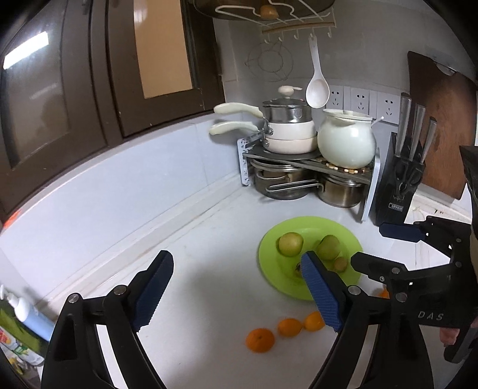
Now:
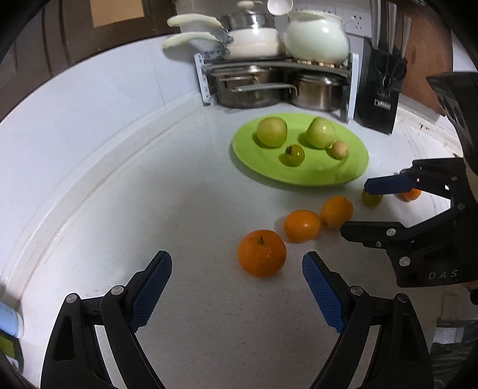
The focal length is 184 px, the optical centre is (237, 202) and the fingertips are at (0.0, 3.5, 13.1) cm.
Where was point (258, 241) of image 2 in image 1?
[258, 337]
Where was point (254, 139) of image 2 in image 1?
[277, 245]
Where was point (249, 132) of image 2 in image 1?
[274, 237]
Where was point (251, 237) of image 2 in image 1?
[255, 333]
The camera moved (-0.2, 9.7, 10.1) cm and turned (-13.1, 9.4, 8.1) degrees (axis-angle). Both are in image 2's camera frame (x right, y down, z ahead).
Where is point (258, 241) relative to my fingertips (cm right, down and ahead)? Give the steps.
In image 1: (258, 337)
Lens distortion: too large to triangulate
Depth ~ 13.8 cm
Right of the camera = (x - centre x) * depth / focal length = (258 - 237) * 13.8 / 184 = 1.6 cm
Down from the camera = (y - centre y) * depth / focal length = (241 - 202) * 13.8 / 184 = 2.9 cm
From the fingertips = (right, down, depth) - fingertips = (1.6, 2.9, 13.8) - (0.0, 3.5, 13.1) = (1.6, -0.6, 0.7) cm
Would closing now pinch that exact spot? maybe
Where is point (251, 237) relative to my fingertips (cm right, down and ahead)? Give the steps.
In image 1: (255, 333)
Lens distortion: too large to triangulate
Depth ~ 14.4 cm
Right of the camera = (x - centre x) * depth / focal length = (251 - 237) * 14.4 / 184 = 1.1 cm
Down from the camera = (y - centre y) * depth / focal length = (237 - 202) * 14.4 / 184 = 2.7 cm
From the fingertips = (right, down, depth) - fingertips = (1.1, 2.7, 14.4) - (0.0, 3.5, 13.1) = (1.1, -0.8, 1.3) cm
Would closing now pinch that exact spot? maybe
